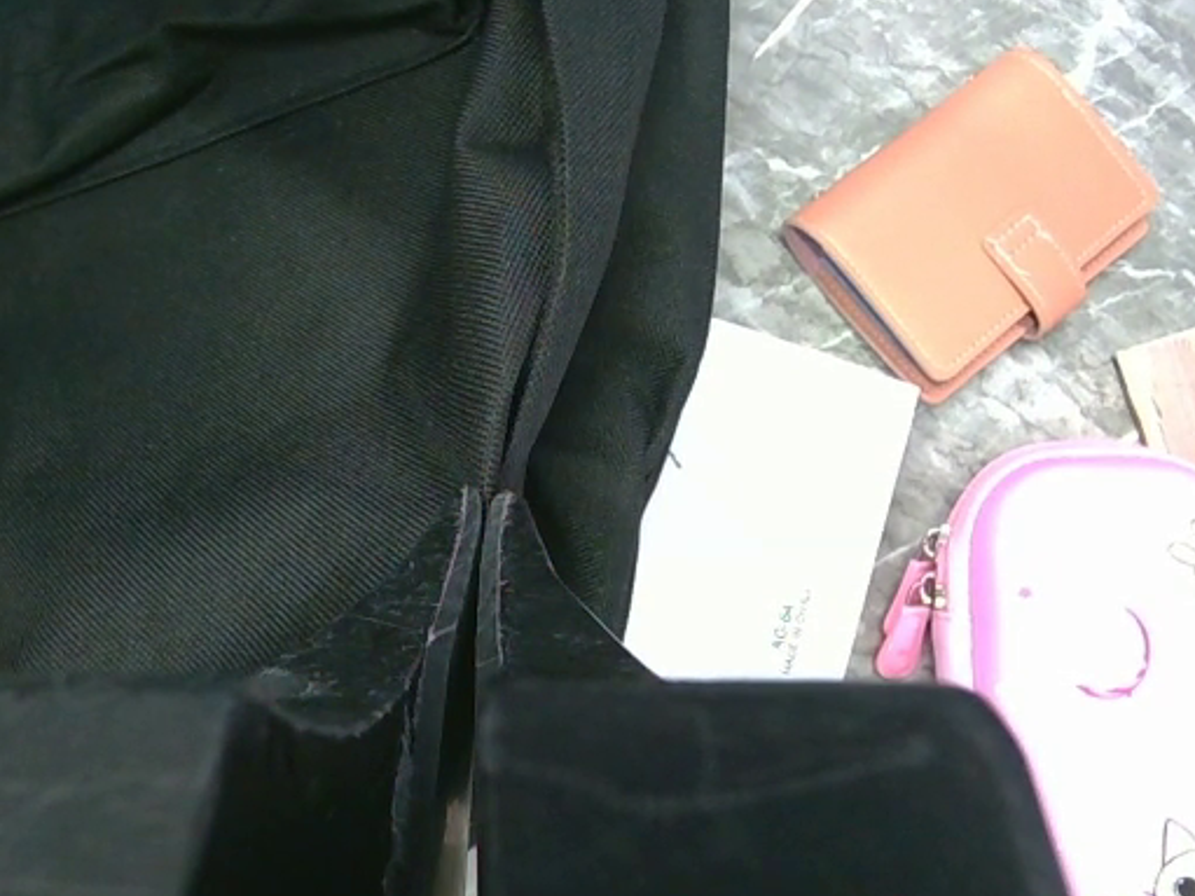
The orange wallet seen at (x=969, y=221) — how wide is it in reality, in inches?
Maybe 4.3in.

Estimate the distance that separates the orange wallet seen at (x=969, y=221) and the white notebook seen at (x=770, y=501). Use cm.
I get 12.2cm.

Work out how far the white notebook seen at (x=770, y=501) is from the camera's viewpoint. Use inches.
Around 10.3in.

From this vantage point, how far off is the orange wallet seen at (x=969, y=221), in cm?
Around 29.9cm.

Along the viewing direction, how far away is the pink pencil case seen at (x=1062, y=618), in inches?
About 10.5in from the camera.

